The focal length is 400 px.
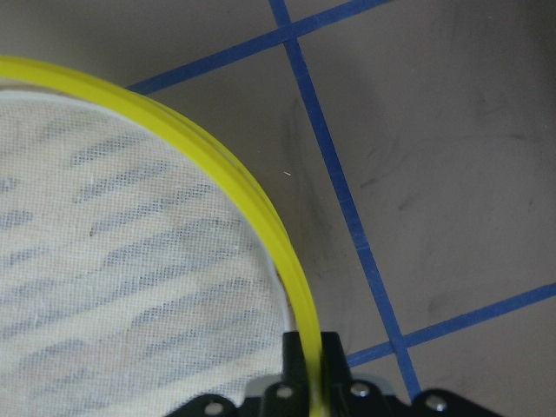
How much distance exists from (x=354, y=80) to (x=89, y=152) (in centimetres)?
18.7

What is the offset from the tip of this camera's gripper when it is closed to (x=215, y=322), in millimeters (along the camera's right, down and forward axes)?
(-41, -8, 21)

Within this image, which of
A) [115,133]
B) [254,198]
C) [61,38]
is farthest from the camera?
[61,38]

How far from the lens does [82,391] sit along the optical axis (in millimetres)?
185

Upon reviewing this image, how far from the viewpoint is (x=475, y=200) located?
0.289 metres

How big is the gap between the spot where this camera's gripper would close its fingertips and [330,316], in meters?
0.140

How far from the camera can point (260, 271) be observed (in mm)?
172

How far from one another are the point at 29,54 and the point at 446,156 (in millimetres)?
306

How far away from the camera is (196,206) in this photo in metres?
0.172

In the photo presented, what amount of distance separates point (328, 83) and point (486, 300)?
19.5 cm

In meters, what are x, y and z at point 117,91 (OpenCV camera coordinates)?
(-0.051, -0.035, 0.123)

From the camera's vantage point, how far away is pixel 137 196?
6.86 inches

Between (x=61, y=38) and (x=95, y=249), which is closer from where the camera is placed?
(x=95, y=249)

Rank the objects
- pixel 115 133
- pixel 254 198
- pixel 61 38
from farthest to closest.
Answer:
pixel 61 38
pixel 115 133
pixel 254 198

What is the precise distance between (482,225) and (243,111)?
19.1cm

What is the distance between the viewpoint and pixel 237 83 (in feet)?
0.933

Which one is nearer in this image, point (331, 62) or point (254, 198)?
point (254, 198)

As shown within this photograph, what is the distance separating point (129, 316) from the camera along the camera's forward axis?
184mm

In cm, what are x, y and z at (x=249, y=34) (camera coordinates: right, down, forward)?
(-2.4, -12.1, 28.2)

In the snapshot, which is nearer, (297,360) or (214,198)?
(297,360)

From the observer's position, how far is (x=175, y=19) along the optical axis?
0.281 m

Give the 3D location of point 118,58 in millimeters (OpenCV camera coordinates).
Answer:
(-116, -104, 283)

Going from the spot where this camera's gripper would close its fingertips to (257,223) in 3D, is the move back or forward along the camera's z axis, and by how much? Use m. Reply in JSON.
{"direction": "back", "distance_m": 0.021}

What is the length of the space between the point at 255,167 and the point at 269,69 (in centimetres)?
6.9

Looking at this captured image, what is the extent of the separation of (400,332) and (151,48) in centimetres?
27.2

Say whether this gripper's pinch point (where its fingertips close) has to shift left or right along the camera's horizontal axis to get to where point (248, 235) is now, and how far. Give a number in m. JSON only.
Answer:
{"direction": "left", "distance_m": 0.026}

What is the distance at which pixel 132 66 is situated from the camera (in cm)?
28.4
